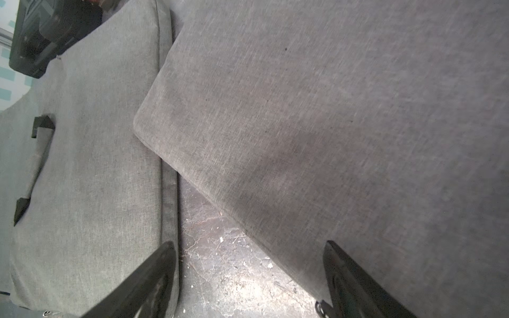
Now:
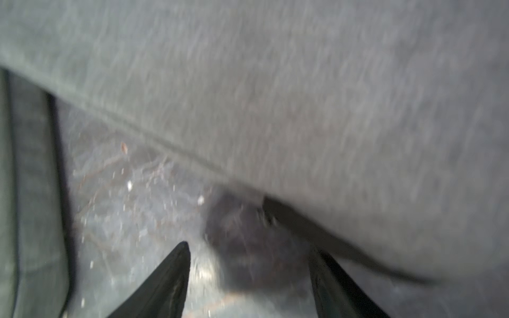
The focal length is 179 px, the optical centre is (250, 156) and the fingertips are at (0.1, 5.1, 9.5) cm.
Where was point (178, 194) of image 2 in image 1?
[254, 255]
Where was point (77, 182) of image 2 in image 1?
[188, 227]
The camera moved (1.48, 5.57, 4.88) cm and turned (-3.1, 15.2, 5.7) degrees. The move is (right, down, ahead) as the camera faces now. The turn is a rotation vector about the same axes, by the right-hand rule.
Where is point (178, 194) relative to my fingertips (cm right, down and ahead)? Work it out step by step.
Same point in image 1: (254, 255)
Lens distortion: small, but non-square pixels can throw off triangulation
Depth ≈ 11.7 cm
Right of the camera ≈ -4.8 cm
Down from the camera ≈ 2.3 cm
Offset = (right, down, depth) − fingertips = (-4.8, 2.3, 11.7) − (0.1, 5.1, 9.5) = (-4.9, -2.8, 2.2) cm
If I closed now, would that point be between the fingertips? no
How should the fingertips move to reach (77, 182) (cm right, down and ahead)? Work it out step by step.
Same point in image 1: (188, 227)
Lens distortion: small
Without the rotation = (188, 227) rotated by (3.1, -15.2, -5.7) degrees = (139, 234)
Shift in x = 139 − 77 = 62 px
Pixels from centre = 139 − 250 = -111 px
Depth = (focal length × move right − pixels from centre × move ahead) / shift = (179 × 1.48 − (-111) × 4.88) / 62 = (264.92 − (-541.68)) / 62 = 806.6 / 62 = 13.0 cm
Right of the camera ≈ -12.7 cm
Down from the camera ≈ 1.7 cm
Offset = (right, down, depth) − fingertips = (-12.7, 1.7, 13.0) − (0.1, 5.1, 9.5) = (-12.8, -3.4, 3.5) cm
If I closed now, would that point be between the fingertips? no
